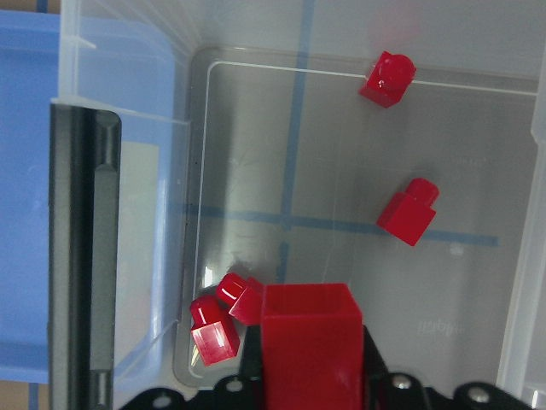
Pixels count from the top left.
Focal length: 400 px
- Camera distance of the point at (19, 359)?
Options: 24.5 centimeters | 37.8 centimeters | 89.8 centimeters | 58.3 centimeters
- 37.8 centimeters
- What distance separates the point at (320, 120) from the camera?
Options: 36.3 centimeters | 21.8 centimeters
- 36.3 centimeters
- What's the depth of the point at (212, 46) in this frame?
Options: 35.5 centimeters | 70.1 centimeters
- 35.5 centimeters
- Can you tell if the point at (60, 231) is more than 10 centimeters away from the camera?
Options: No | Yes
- Yes
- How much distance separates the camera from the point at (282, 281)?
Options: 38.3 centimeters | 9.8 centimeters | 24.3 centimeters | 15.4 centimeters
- 38.3 centimeters
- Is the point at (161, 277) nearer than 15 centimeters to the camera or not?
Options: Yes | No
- No
